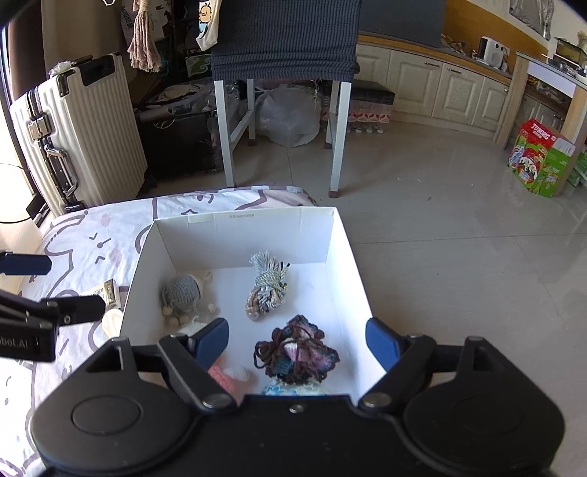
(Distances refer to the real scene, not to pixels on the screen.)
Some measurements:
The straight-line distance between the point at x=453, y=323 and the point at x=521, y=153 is 122.1 centimetres.
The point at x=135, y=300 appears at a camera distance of 27.0 centimetres.
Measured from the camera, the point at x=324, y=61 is 53.5 centimetres away.
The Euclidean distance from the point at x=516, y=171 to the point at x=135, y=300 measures 172.2 centimetres.
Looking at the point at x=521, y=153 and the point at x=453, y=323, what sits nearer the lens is the point at x=453, y=323.
